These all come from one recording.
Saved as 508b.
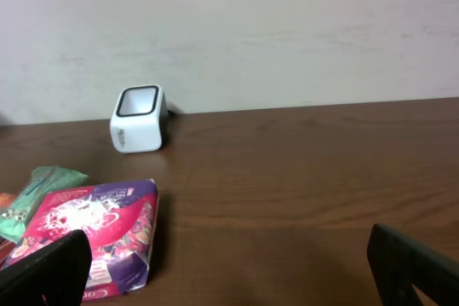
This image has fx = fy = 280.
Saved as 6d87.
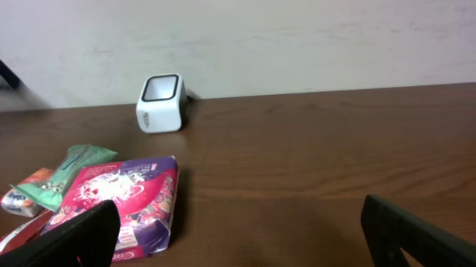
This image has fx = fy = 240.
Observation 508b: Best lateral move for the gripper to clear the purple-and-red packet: right.
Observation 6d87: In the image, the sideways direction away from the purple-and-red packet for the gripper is right.
